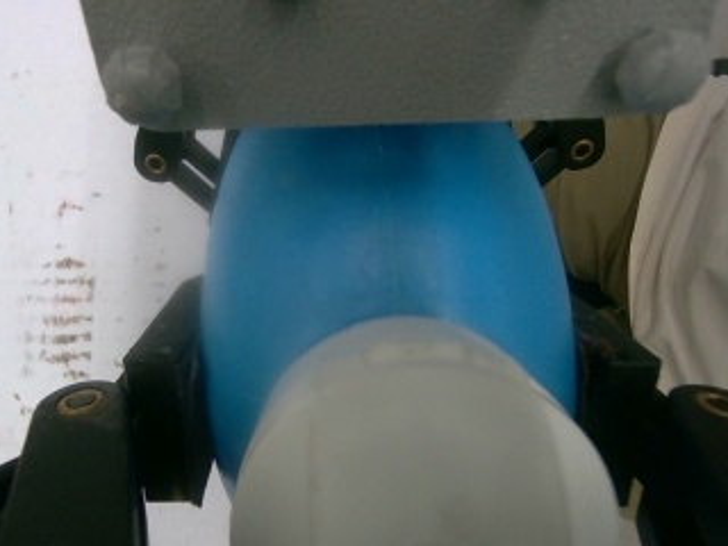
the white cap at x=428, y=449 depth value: 5.0 cm.
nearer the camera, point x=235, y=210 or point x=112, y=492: Point x=112, y=492.
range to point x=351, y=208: 7.0 cm.
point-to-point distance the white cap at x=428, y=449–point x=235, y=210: 4.9 cm.
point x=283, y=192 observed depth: 7.4 cm.
